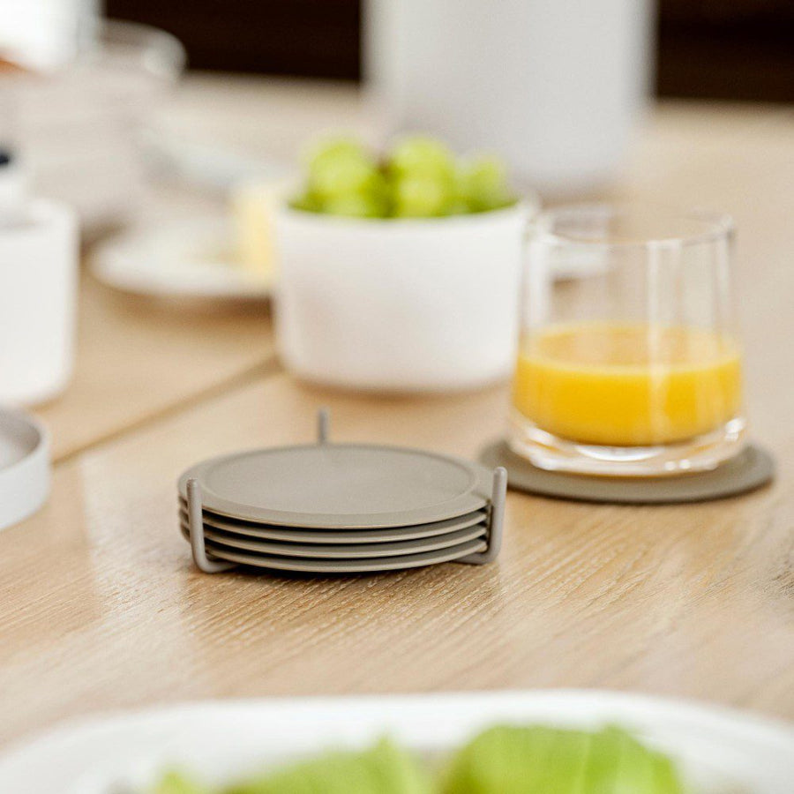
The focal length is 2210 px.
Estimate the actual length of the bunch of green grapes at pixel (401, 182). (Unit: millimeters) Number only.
81
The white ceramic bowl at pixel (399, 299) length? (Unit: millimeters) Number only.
97
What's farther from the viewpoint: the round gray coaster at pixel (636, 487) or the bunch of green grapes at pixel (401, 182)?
bunch of green grapes
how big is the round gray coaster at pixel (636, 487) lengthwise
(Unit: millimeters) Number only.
100
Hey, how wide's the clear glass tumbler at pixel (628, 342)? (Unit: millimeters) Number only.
76
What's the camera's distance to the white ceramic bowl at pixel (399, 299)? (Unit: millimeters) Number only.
885
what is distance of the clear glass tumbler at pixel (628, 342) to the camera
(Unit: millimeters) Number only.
788
